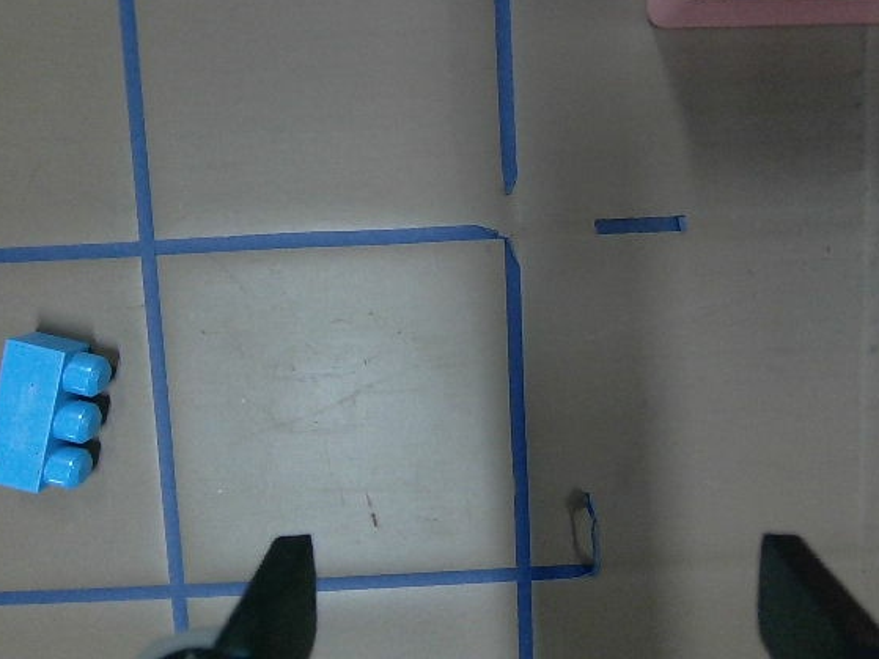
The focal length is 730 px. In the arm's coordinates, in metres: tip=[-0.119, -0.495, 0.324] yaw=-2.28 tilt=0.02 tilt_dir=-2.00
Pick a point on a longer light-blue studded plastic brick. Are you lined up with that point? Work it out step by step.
Longer light-blue studded plastic brick: pixel (43, 422)
Where the gripper would land: (495, 319)
Gap right in the image ≈ -0.291 m
Gap up in the image ≈ -0.060 m
Image right, in the arm's axes = (cos(yaw), sin(yaw)) = (cos(-2.28), sin(-2.28)) = (-0.651, -0.759)
Image up, in the arm's axes = (-sin(yaw), cos(yaw)) = (0.759, -0.651)
Move = gap right × image right + gap up × image up = -0.291 × (-0.651, -0.759) + (-0.060) × (0.759, -0.651) = (0.144, 0.260) m
Goal = tip + move = (-0.119, -0.495) + (0.144, 0.260) = (0.025, -0.235) m
Length of the move = √(0.144² + 0.260²) = 0.297 m
Lined up (within 0.02 m)? 0.297 ≥ 0.02, so no
